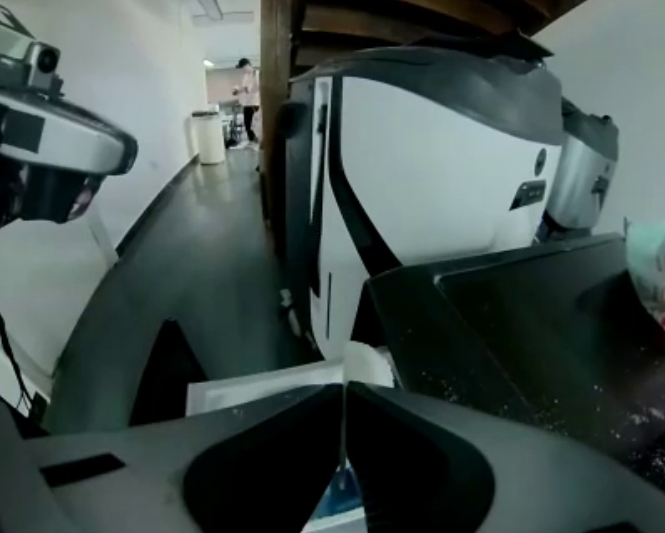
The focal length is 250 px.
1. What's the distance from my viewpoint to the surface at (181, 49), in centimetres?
Looks like 258.0 cm.
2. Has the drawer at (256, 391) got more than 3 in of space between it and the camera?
yes
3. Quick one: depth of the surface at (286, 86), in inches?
43.8 in.
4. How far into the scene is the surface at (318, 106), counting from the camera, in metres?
Looks like 0.482 m.
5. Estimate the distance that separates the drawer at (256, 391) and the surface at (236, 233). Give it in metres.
Close to 1.925 m.
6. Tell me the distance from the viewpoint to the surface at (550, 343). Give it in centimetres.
14.3 cm from the camera.
